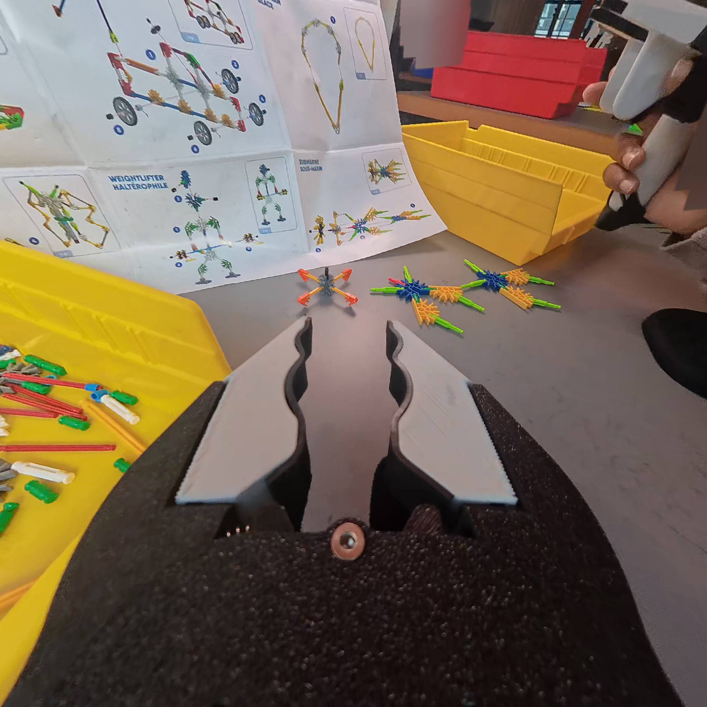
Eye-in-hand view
what depth is the spot at pixel (696, 488) at
A) 199mm
B) 383mm
C) 736mm
D) 103mm
A
Tell me if the spot at pixel (465, 108) is nearer to the camera than 280mm.
A) Yes
B) No
B
what depth is the spot at pixel (499, 601) at
A) 45mm
B) 74mm
A
Which is closer to the camera if you compare the spot at pixel (238, 508) and the spot at pixel (385, 65)?
A) the spot at pixel (385, 65)
B) the spot at pixel (238, 508)
B
Which has the larger distance to the camera, the spot at pixel (386, 640) or the spot at pixel (265, 440)?
A) the spot at pixel (265, 440)
B) the spot at pixel (386, 640)
A
In three-dimensional space, how far apart are the spot at pixel (385, 65) and the spot at pixel (465, 108)?
A) 203mm
B) 324mm
C) 127mm
D) 80mm
B
